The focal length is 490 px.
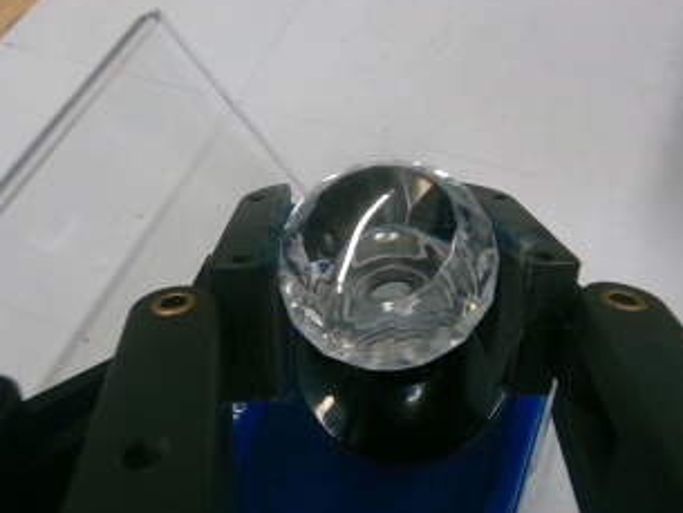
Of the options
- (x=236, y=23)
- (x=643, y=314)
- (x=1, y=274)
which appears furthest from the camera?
(x=236, y=23)

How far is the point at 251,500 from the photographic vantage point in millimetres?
134

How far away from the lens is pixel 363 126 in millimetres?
208

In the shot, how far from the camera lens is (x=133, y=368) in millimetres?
63

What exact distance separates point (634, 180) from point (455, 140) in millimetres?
69

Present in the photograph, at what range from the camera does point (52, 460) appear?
63 millimetres

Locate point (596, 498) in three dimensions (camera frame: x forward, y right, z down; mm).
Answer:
(66, 35, 33)

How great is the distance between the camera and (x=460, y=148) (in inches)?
7.74

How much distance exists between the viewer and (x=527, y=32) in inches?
8.70

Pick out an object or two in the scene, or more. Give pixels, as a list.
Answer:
- faceted clear knob (388, 278)

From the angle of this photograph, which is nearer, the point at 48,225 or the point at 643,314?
the point at 643,314

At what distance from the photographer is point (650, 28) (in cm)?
21.3

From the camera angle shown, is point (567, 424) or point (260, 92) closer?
point (567, 424)

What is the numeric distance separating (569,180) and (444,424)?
0.127m

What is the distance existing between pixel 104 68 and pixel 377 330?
0.745 feet

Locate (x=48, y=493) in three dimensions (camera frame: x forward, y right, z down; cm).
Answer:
(6.3, -3.8, 3.1)

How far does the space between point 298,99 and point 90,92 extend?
0.104 meters

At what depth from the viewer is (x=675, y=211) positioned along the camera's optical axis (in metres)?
0.172
